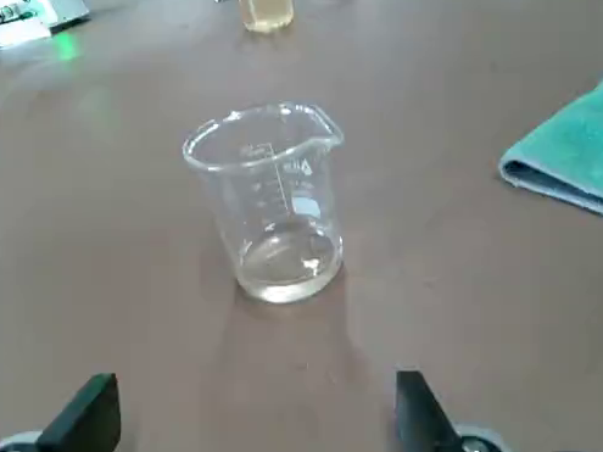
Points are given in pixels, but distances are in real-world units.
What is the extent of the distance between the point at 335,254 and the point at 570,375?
101 millimetres

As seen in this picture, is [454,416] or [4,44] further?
[4,44]

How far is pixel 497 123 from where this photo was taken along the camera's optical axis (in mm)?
305

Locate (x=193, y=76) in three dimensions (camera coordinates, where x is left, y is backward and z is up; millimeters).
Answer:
(123, -525, 170)

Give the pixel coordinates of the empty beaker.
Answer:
(268, 200)

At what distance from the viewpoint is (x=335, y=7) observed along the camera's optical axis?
655 millimetres

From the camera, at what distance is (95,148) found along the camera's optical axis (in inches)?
16.00

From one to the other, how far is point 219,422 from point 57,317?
115 millimetres

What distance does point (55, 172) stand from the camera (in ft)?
1.25

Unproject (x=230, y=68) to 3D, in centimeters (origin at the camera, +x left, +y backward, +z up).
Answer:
(7.9, -51.8, 17.5)

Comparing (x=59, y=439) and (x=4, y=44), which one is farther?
(x=4, y=44)

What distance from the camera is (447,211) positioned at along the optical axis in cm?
24.2

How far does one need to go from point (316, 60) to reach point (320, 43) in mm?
64

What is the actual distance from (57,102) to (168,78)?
138 millimetres

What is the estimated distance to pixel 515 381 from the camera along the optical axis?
0.16 meters

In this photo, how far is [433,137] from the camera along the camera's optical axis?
307 millimetres

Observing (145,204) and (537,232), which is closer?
(537,232)

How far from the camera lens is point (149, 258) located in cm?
25.9
